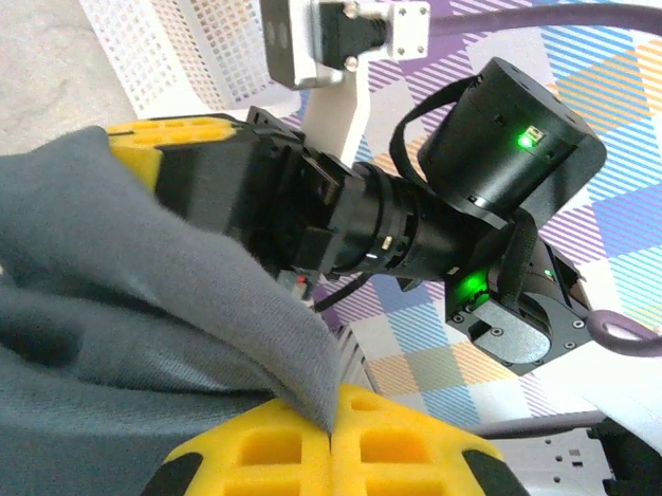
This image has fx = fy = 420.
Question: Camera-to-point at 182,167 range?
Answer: 14.9 cm

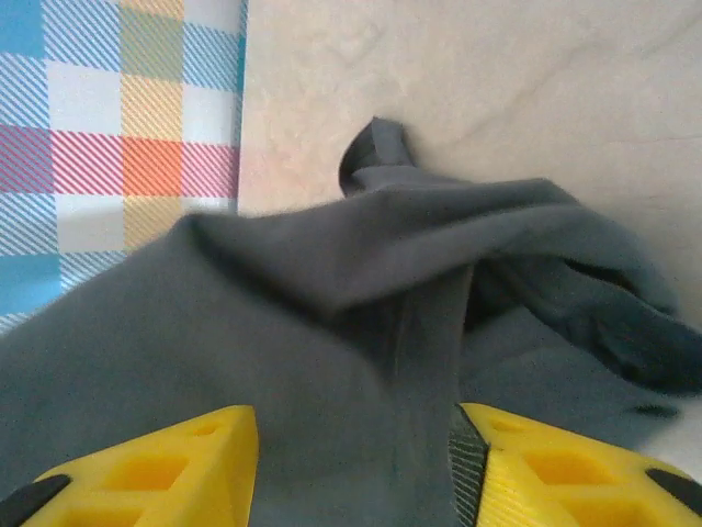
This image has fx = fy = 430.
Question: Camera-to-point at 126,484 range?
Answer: 6.9 cm

